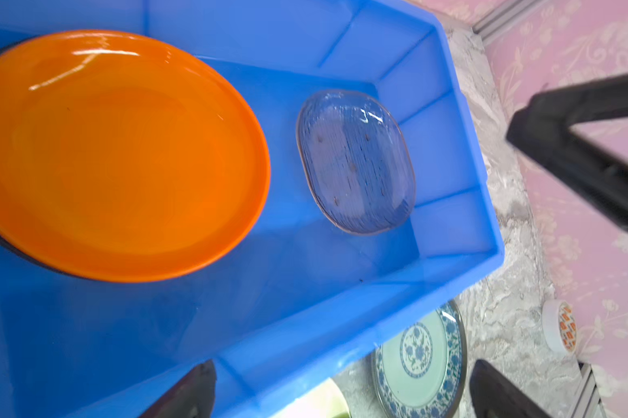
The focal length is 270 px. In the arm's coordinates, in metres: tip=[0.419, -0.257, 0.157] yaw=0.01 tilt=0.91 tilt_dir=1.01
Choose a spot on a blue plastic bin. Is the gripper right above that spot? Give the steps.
Blue plastic bin: at (74, 350)
Going straight down, the gripper lands at: (234, 335)
Error right in the image ≈ -0.087 m
Error up in the image ≈ -0.001 m
Image right, in the arm's axes = (cos(yaw), sin(yaw)) = (cos(0.01), sin(0.01)) = (1.000, 0.010)
Image up, in the arm's axes = (-sin(yaw), cos(yaw)) = (-0.010, 1.000)
Move = error right × image right + error up × image up = -0.087 × (1.000, 0.010) + (-0.001) × (-0.010, 1.000) = (-0.087, -0.002) m
New position = tip + move = (0.419, -0.257) + (-0.087, -0.002) = (0.332, -0.259) m
Distance to move = √((-0.087)² + (-0.002)²) = 0.087 m
Lined up (within 0.02 m)? 0.087 ≥ 0.02, so no
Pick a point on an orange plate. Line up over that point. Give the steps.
Orange plate: at (115, 158)
Going straight down, the gripper lands at: (234, 335)
Error right in the image ≈ -0.085 m
Error up in the image ≈ 0.103 m
Image right, in the arm's axes = (cos(yaw), sin(yaw)) = (cos(0.01), sin(0.01)) = (1.000, 0.010)
Image up, in the arm's axes = (-sin(yaw), cos(yaw)) = (-0.010, 1.000)
Move = error right × image right + error up × image up = -0.085 × (1.000, 0.010) + 0.103 × (-0.010, 1.000) = (-0.086, 0.102) m
New position = tip + move = (0.419, -0.257) + (-0.086, 0.102) = (0.333, -0.155) m
Distance to move = √((-0.086)² + 0.102²) = 0.133 m
Lined up to begin with (within 0.02 m)? 0.133 ≥ 0.02, so no
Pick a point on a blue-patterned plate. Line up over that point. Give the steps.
Blue-patterned plate: at (419, 363)
Going straight down, the gripper lands at: (234, 335)
Error right in the image ≈ 0.207 m
Error up in the image ≈ -0.041 m
Image right, in the arm's axes = (cos(yaw), sin(yaw)) = (cos(0.01), sin(0.01)) = (1.000, 0.010)
Image up, in the arm's axes = (-sin(yaw), cos(yaw)) = (-0.010, 1.000)
Move = error right × image right + error up × image up = 0.207 × (1.000, 0.010) + (-0.041) × (-0.010, 1.000) = (0.207, -0.039) m
New position = tip + move = (0.419, -0.257) + (0.207, -0.039) = (0.626, -0.296) m
Distance to move = √(0.207² + (-0.039)²) = 0.211 m
Lined up to begin with (within 0.02 m)? 0.211 ≥ 0.02, so no
